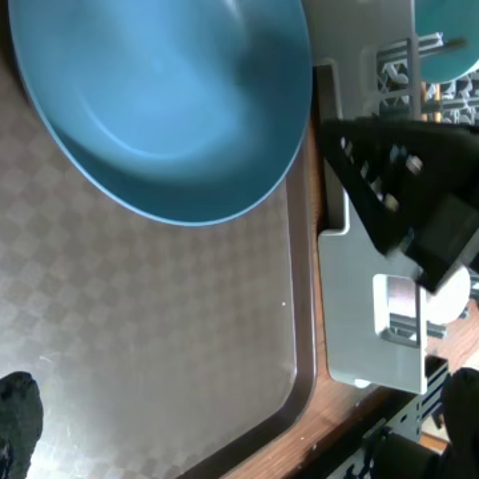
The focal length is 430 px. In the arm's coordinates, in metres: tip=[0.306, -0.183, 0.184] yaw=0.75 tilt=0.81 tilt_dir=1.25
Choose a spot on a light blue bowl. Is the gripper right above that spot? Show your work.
Light blue bowl: at (169, 80)
Spot straight below the gripper: (1, 274)
Offset right in the image ≈ 0.107 m
Offset up in the image ≈ 0.121 m
Image right, in the arm's axes = (cos(yaw), sin(yaw)) = (cos(0.75), sin(0.75)) = (0.732, 0.682)
Image up, in the arm's axes = (-sin(yaw), cos(yaw)) = (-0.682, 0.732)
Move = offset right * image right + offset up * image up = 0.107 * (0.732, 0.682) + 0.121 * (-0.682, 0.732) = (-0.004, 0.162) m
Goal = tip + move = (0.306, -0.183) + (-0.004, 0.162) = (0.302, -0.021) m
Distance to move = sqrt((-0.004)^2 + 0.162^2) = 0.162 m
Lined up (within 0.02 m)? 0.162 >= 0.02, so no
